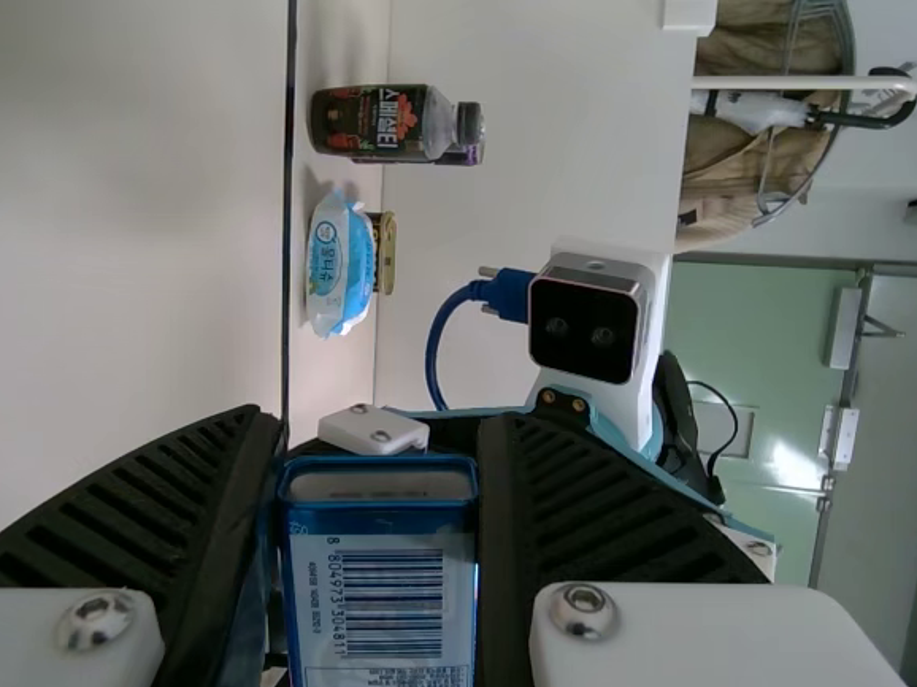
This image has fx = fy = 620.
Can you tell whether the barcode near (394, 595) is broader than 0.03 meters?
no
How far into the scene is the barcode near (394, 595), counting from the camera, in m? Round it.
Maybe 0.11 meters.
